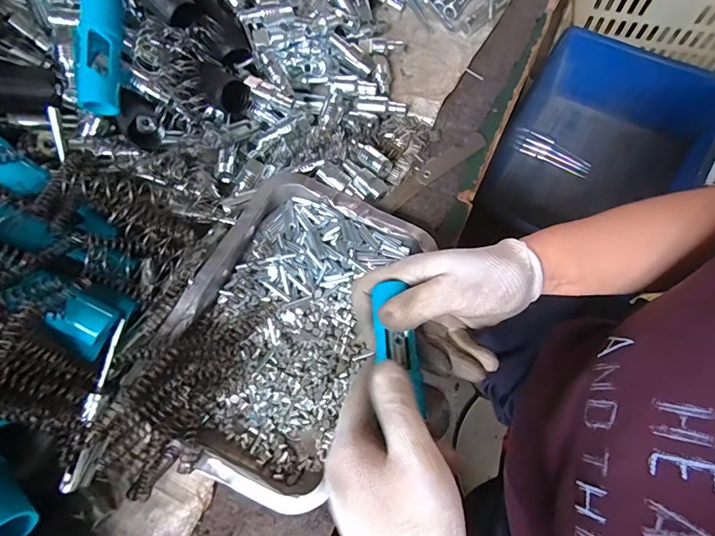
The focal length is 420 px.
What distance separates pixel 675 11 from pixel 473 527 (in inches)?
45.52

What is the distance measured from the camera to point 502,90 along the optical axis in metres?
0.47

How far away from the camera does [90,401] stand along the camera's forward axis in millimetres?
343

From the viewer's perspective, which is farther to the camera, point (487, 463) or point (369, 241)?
point (487, 463)

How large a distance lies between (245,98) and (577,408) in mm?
403

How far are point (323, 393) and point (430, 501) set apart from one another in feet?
0.57

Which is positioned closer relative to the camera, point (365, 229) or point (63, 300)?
point (63, 300)

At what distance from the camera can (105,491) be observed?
0.36 m

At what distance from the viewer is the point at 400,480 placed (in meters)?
0.21

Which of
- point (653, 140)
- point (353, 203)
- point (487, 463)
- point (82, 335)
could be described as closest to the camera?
point (82, 335)

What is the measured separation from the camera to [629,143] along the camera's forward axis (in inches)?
27.49

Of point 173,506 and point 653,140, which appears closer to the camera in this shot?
point 173,506

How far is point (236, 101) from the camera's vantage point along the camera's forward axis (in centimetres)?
41.9

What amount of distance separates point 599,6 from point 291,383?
1123 mm

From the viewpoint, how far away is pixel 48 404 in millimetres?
316

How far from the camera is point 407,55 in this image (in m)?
0.49

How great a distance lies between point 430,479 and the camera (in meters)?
0.21

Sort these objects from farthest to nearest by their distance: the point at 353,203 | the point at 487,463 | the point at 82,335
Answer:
the point at 487,463
the point at 353,203
the point at 82,335

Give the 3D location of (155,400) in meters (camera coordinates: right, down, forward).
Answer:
(-0.151, 0.101, 0.339)

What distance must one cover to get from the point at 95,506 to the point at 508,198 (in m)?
0.65

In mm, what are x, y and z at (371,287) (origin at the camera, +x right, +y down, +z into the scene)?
(12, 14, 305)

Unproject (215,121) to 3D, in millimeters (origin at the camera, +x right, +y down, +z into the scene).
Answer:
(-138, -146, 435)

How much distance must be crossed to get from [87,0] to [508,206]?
56.8 centimetres
